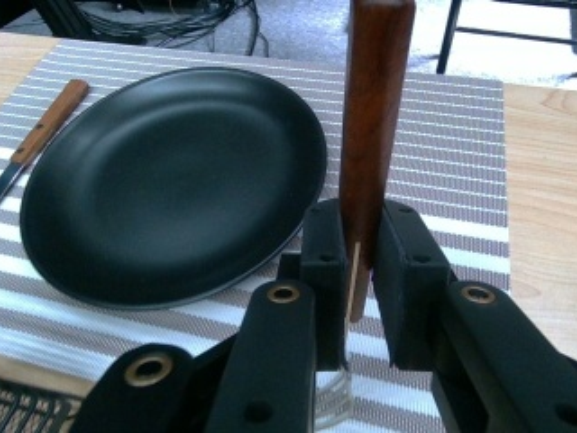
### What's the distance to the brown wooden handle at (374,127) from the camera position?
78 millimetres

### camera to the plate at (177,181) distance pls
299 millimetres

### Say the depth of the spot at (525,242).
243 millimetres

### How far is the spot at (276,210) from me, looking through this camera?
266 millimetres

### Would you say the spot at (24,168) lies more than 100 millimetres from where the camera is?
Yes

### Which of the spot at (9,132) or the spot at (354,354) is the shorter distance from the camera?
The spot at (354,354)

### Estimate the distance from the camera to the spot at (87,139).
320 millimetres

